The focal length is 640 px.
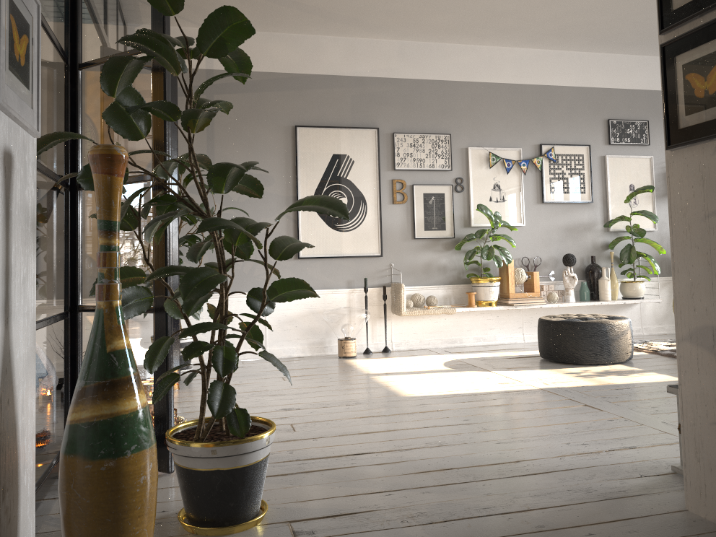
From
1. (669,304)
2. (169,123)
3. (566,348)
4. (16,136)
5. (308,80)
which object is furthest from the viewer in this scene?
(669,304)

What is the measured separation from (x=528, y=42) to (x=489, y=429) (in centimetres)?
446

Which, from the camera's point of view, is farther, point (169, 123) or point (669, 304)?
point (669, 304)

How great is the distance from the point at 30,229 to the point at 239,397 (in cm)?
269

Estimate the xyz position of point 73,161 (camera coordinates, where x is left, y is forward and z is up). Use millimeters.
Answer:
(1298, 2885, 490)

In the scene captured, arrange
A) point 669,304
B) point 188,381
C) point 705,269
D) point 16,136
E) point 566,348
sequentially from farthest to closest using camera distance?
point 669,304
point 566,348
point 188,381
point 705,269
point 16,136

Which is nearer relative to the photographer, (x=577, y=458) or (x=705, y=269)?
(x=705, y=269)

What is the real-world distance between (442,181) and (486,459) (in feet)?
12.8

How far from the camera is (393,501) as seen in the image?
7.47ft

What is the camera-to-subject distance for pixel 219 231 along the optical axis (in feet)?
7.26

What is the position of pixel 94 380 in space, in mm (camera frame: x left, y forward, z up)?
(589, 1444, -249)

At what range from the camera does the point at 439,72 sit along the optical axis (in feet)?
20.4

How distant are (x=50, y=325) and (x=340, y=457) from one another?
1.31m

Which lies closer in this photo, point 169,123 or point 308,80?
point 169,123

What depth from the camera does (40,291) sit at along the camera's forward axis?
2360 millimetres

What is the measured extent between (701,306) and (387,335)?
4175mm

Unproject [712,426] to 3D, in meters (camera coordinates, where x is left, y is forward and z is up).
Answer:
(-1.09, 2.02, -0.49)

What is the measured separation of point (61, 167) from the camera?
2741 millimetres

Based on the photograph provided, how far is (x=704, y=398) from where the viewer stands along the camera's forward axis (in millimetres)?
2039

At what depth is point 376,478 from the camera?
252 centimetres

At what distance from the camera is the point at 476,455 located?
277 cm

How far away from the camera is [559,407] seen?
3620 millimetres

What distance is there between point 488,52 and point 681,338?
192 inches
